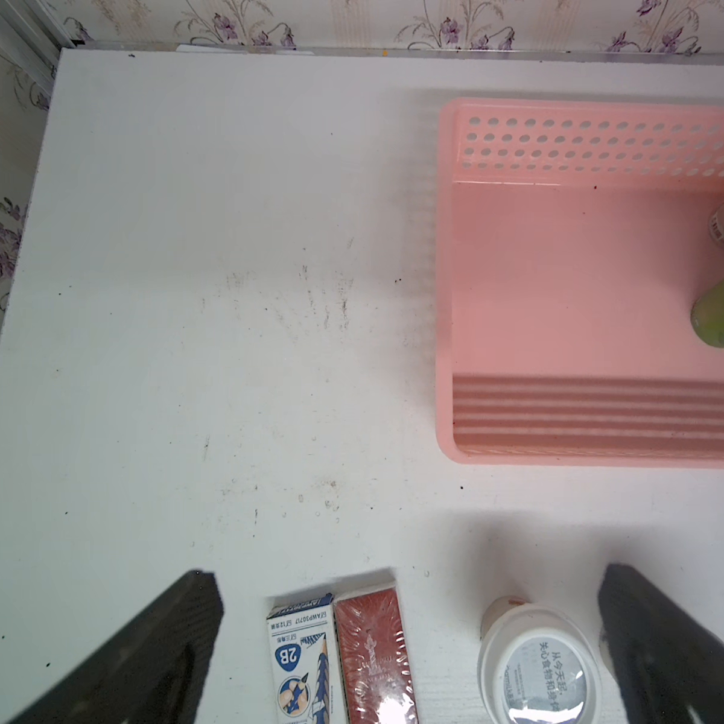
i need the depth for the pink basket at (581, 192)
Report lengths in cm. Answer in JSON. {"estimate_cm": 38.3}
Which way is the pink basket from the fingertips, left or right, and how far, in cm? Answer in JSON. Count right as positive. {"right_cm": 16.1}
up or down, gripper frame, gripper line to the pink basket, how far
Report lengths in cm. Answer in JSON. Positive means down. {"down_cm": -4.5}
